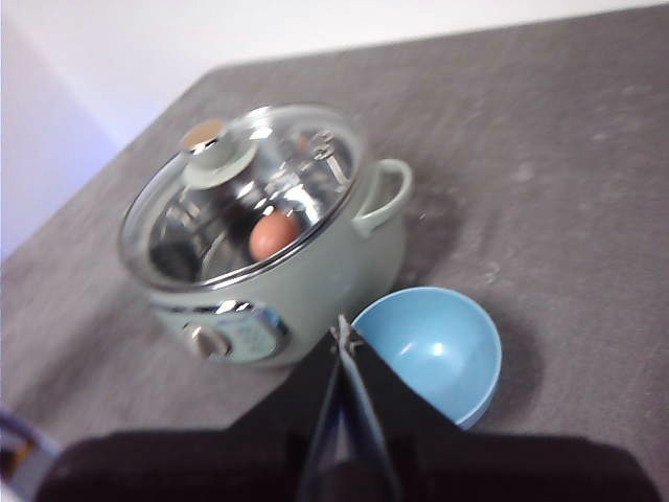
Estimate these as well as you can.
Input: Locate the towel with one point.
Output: I don't see any towel in this image.
